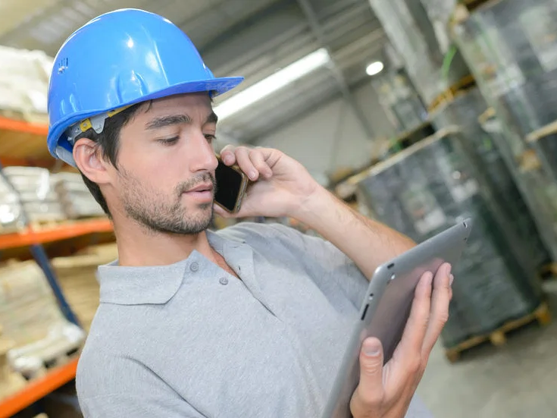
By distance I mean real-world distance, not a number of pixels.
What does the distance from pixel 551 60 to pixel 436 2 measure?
3.58 ft

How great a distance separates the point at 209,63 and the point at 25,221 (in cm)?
570

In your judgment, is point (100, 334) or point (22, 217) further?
point (22, 217)

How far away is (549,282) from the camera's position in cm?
589

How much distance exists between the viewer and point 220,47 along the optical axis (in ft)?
28.0

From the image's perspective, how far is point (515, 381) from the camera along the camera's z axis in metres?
3.92

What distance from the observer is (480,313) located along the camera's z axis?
4.51 meters

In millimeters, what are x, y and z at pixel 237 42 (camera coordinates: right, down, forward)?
(-620, -2537, 8497)

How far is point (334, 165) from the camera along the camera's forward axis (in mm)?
16964

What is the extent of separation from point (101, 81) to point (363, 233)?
813mm

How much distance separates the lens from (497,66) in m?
3.69

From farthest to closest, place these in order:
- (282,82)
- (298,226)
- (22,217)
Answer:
1. (282,82)
2. (298,226)
3. (22,217)

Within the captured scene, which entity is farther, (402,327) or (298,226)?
(298,226)

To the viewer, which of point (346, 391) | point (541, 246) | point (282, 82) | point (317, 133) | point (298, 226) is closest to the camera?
point (346, 391)

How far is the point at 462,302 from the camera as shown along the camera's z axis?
178 inches

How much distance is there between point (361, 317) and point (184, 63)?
85 centimetres

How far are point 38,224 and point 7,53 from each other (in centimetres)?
126

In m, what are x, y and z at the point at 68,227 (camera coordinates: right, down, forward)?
(-1.41, 0.13, 3.80)

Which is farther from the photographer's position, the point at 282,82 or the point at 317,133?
the point at 317,133

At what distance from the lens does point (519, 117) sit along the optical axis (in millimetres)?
3755

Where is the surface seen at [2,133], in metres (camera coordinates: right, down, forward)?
(-1.89, -0.51, 3.88)

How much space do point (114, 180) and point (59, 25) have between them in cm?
570

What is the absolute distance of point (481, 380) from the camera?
421 cm
